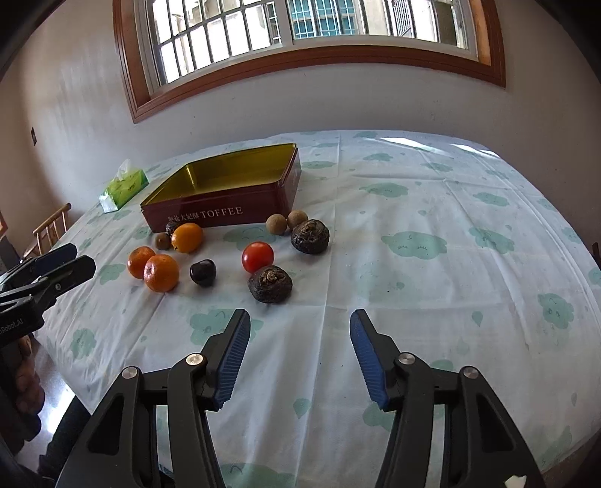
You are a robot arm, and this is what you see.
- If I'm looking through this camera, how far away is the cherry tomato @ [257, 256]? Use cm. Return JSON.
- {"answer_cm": 20.0}
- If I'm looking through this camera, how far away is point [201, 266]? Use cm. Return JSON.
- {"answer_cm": 20.8}
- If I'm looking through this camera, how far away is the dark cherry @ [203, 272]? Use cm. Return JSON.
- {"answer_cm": 20.5}
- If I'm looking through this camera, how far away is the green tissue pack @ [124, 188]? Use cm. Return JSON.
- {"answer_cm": 45.6}
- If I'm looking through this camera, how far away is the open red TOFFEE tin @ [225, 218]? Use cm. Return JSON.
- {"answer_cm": 28.6}
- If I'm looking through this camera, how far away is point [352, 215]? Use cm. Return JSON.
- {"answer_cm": 26.7}
